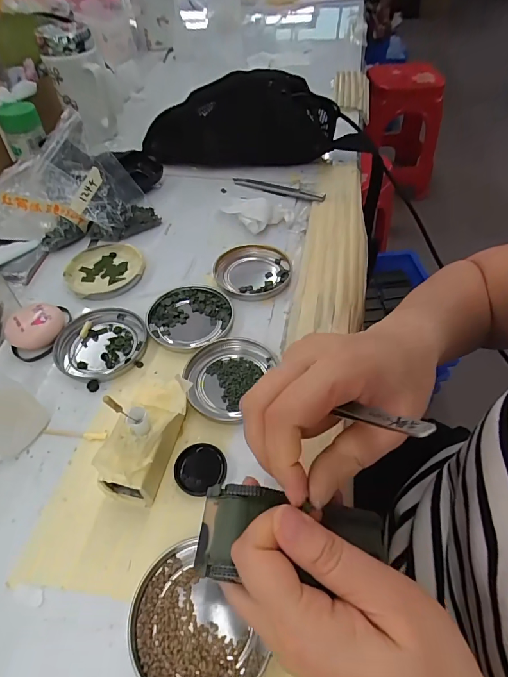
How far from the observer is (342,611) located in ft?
0.520

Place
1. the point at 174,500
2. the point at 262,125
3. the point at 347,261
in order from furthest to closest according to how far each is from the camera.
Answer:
1. the point at 262,125
2. the point at 347,261
3. the point at 174,500

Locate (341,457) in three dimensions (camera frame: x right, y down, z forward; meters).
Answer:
(0.042, 0.057, 0.186)

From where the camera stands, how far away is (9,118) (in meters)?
0.503

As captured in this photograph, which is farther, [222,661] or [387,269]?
[387,269]

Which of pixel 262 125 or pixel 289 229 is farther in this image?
pixel 262 125

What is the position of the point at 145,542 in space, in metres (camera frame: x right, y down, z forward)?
(-0.069, 0.130, 0.244)

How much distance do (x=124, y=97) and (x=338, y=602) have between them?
2.785 feet

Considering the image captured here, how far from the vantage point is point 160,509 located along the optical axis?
256 millimetres

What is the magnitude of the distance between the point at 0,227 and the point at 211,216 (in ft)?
0.845

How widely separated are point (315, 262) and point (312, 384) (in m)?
0.248

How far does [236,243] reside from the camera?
43.7cm

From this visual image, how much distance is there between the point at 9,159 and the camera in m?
0.541

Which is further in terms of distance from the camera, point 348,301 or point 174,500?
point 348,301

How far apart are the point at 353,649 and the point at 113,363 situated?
26.4 centimetres

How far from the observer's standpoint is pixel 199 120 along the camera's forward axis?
0.545 m

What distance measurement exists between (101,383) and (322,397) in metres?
0.214

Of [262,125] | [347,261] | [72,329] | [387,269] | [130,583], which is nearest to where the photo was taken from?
[130,583]

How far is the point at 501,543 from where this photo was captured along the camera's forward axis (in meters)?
0.212

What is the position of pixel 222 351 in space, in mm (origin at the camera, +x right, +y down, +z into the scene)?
(-27, 11, 335)

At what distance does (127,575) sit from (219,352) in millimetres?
173

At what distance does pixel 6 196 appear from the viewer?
0.450 metres

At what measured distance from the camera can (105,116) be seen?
23.14 inches
